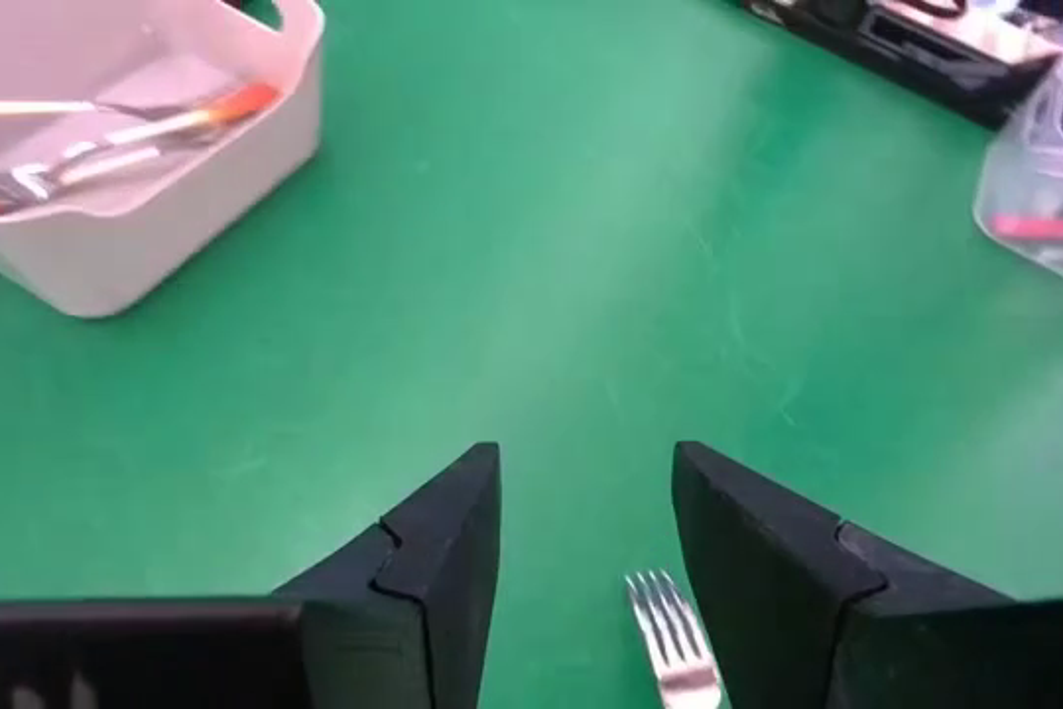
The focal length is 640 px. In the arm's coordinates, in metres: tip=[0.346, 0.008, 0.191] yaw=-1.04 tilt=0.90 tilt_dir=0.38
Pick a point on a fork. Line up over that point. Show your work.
Fork: pixel (687, 676)
Going straight down, the gripper lands at: (469, 633)
Error right in the image ≈ 0.091 m
Error up in the image ≈ -0.016 m
Image right, in the arm's axes = (cos(yaw), sin(yaw)) = (cos(-1.04), sin(-1.04)) = (0.506, -0.862)
Image up, in the arm's axes = (-sin(yaw), cos(yaw)) = (0.862, 0.506)
Move = error right · image right + error up · image up = 0.091 · (0.506, -0.862) + (-0.016) · (0.862, 0.506) = (0.032, -0.087) m
New position = tip + move = (0.346, 0.008) + (0.032, -0.087) = (0.378, -0.079) m
Length of the move = √(0.032² + (-0.087)²) = 0.093 m
Lined up before moving (within 0.02 m)? 0.093 ≥ 0.02, so no
